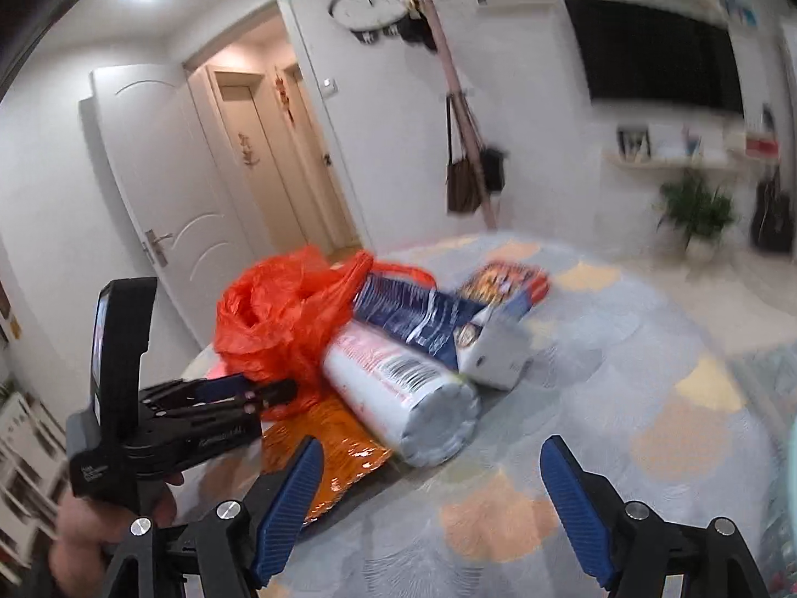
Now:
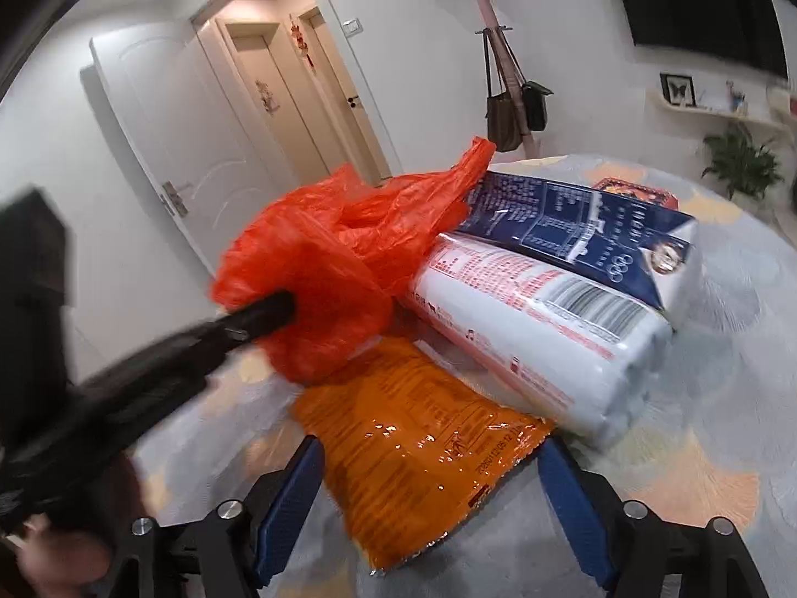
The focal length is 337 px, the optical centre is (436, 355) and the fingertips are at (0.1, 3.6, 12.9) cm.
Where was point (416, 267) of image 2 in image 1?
[323, 343]
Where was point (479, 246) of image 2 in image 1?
[362, 329]
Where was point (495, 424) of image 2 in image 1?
[357, 450]
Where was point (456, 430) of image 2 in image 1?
[334, 454]
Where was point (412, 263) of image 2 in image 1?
[314, 342]
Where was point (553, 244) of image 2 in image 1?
[401, 330]
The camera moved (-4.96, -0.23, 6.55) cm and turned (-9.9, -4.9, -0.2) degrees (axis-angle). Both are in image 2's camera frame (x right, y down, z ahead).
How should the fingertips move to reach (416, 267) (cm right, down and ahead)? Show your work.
In image 1: (323, 343)
Lens distortion: too large to triangulate
Depth ≈ 15.1 cm
Right of the camera ≈ -0.9 cm
Down from the camera ≈ -4.1 cm
From the fingertips = (right, down, depth) − fingertips = (-0.9, -4.1, 15.1) − (0.1, 3.6, 12.9) = (-1.0, -7.7, 2.2) cm
Between the fingers? no
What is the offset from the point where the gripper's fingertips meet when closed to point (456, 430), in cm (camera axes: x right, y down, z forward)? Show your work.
In image 1: (334, 454)
Lens distortion: too large to triangulate
Depth ≈ 11.8 cm
Right of the camera = (x − centre x) × depth / focal length = (456 − 436) × 11.8 / 337 = 0.7 cm
Down from the camera = (y − centre y) × depth / focal length = (430 − 355) × 11.8 / 337 = 2.6 cm
From the fingertips = (right, down, depth) − fingertips = (0.7, 2.6, 11.8) − (0.1, 3.6, 12.9) = (0.6, -1.0, -1.1) cm
Between the fingers? maybe
